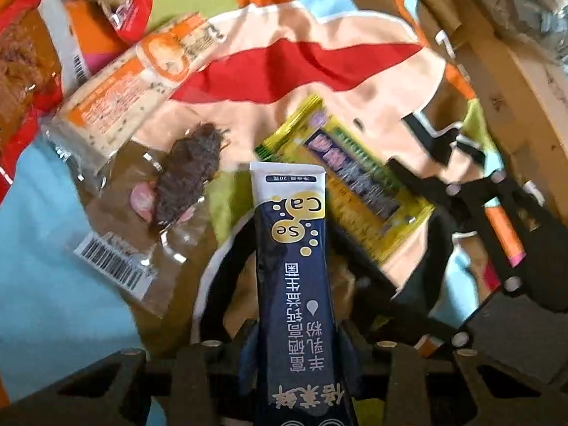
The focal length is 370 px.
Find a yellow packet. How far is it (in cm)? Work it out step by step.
Position in the image: (370, 204)
Endpoints: (284, 122), (405, 239)
Span in pixels = sqrt((405 - 284)^2 + (239 - 122)^2) = 168 px
Actual span: about 10.6 cm
Depth = focal length * actual span / span in pixels = 370 * 10.6 / 168 = 23.3 cm
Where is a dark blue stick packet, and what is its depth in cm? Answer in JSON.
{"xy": [301, 392], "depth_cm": 13.0}
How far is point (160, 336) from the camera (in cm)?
15.1
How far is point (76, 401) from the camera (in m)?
0.063
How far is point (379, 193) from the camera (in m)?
0.215
